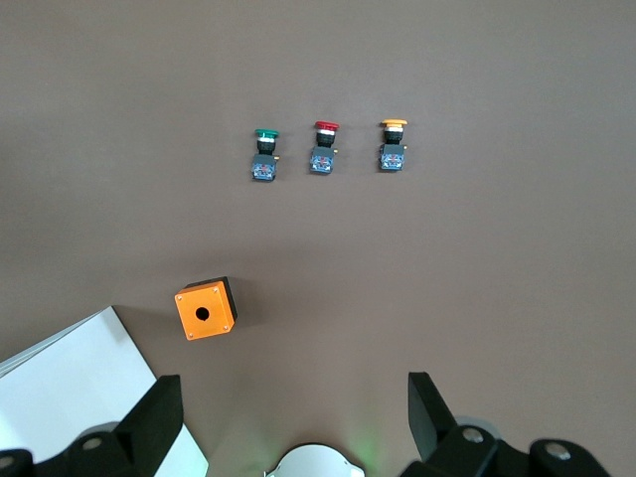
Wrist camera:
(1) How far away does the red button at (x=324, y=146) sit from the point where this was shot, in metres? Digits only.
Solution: 0.608
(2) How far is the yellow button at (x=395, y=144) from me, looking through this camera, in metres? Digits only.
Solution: 0.600
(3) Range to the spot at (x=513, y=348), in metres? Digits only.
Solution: 0.683
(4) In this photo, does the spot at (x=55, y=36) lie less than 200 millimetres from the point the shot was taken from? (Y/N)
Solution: N.
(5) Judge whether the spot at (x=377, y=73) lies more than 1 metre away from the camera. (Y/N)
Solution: N.
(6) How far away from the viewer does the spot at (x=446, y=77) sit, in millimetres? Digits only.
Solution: 604
